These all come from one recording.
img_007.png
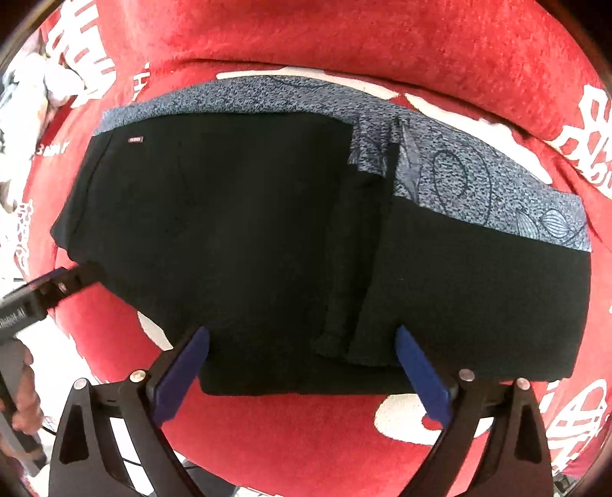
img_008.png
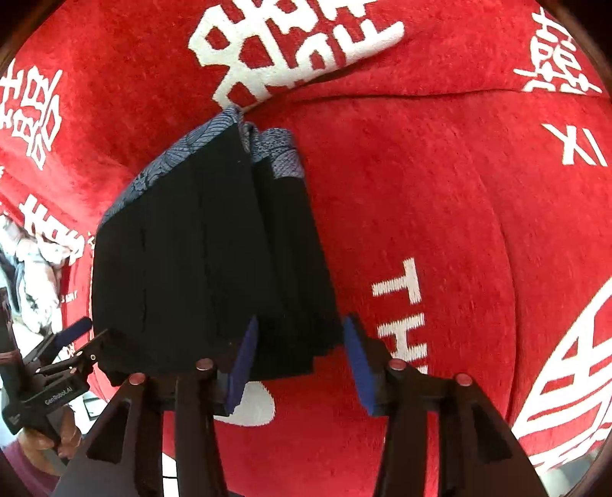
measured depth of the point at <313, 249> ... 16 cm.
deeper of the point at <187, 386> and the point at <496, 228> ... The point at <496, 228>.
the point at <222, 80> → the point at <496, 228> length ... 25 cm.
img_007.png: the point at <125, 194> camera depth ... 16 cm.
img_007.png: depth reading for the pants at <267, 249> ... 13 cm.
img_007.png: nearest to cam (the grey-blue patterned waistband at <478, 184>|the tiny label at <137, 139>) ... The grey-blue patterned waistband.
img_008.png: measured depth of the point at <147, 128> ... 18 cm.
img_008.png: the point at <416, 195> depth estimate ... 15 cm.
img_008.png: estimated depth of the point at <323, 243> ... 17 cm.
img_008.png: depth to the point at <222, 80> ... 16 cm.
